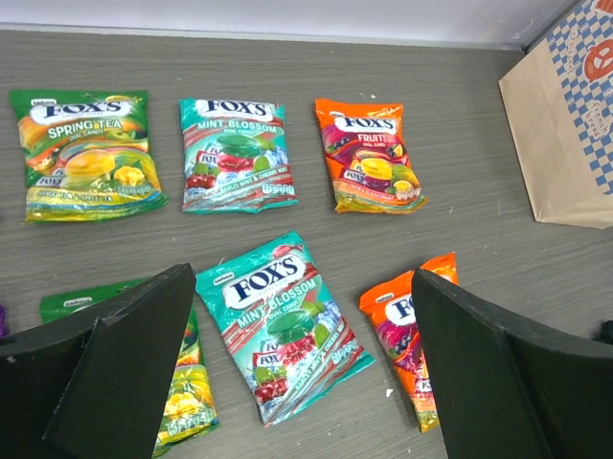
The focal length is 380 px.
Q1. how far from the orange packet at pixel (374, 177) are the gripper tips right now
A1. 14.4 inches

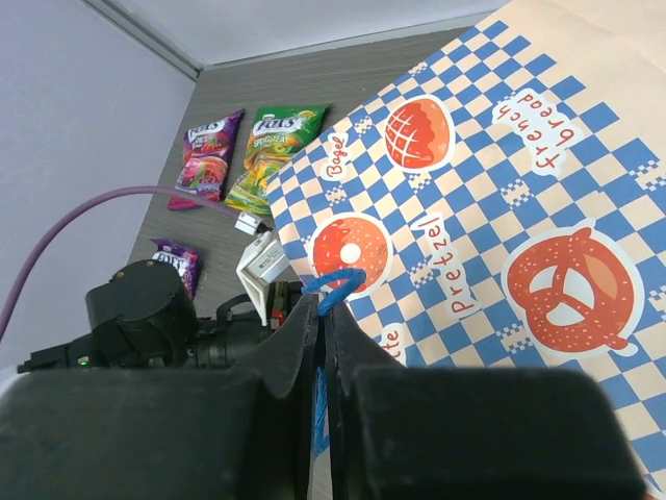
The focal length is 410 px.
Q2. how far from the paper bag at pixel (493, 188) are the gripper tips right now
A2. 4.6 inches

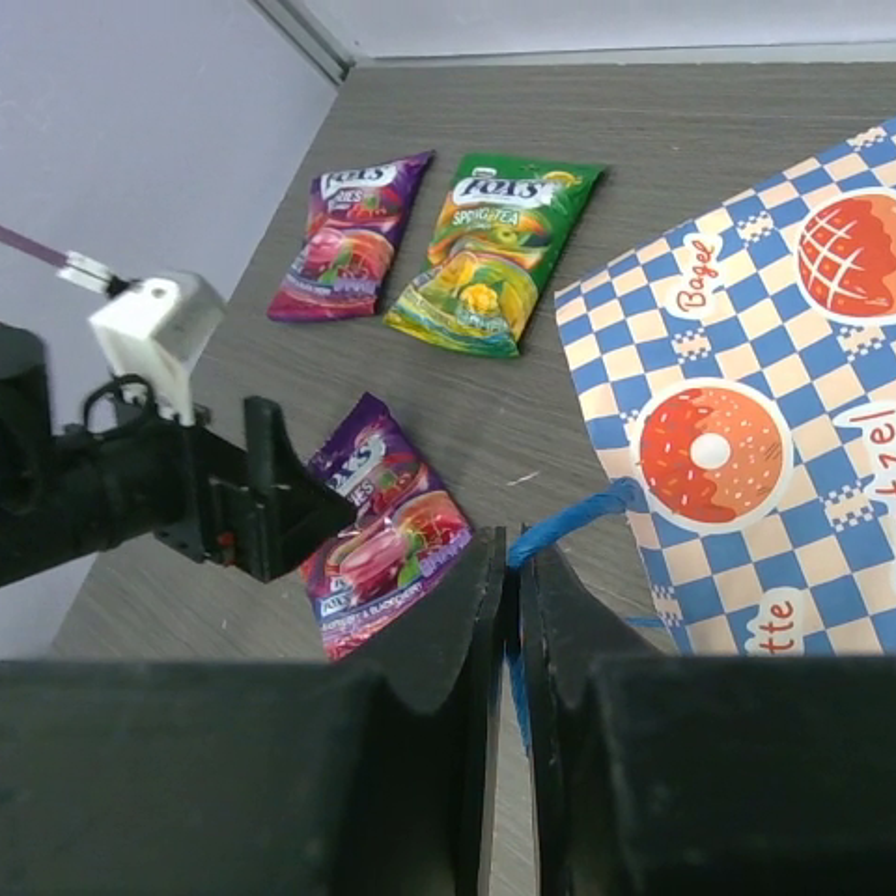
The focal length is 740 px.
Q3. how far from the green packet at pixel (514, 210) are the gripper tips right now
A3. 16.7 inches

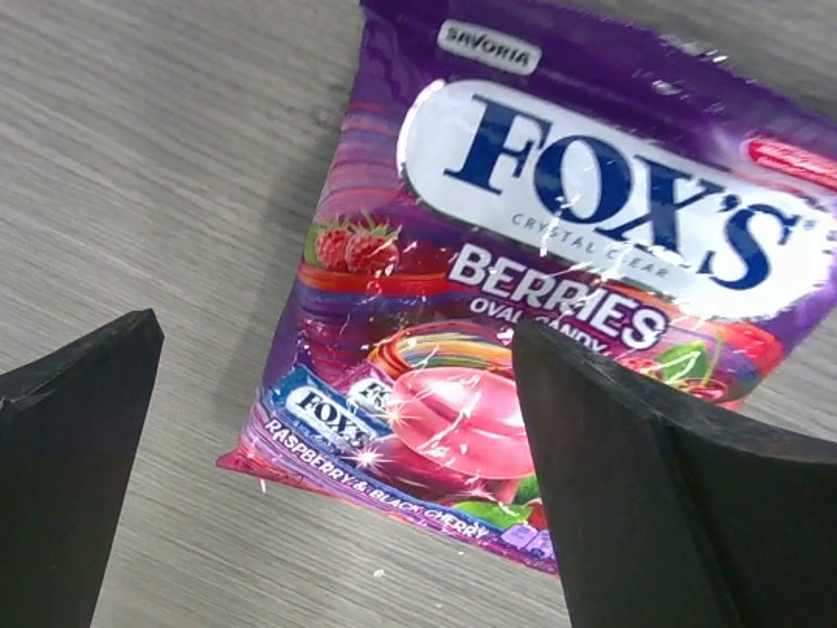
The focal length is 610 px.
Q4. how far from the purple snack packet at pixel (553, 165) are the gripper tips right now
A4. 2.5 inches

